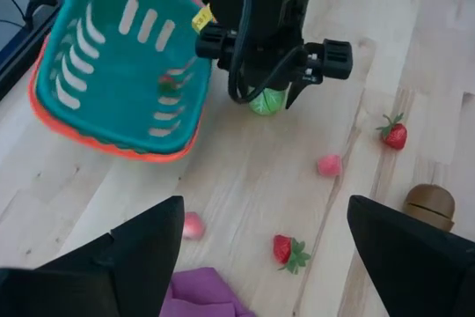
Q: Which of these two is closer to the gripper's fingertips: the small red fruit at (394, 131) or the purple cloth at (200, 296)?
A: the purple cloth
Q: Is the Euclidean distance from the gripper fingertips to the green ball greater than 0.22 m? Reply YES or NO.
A: YES
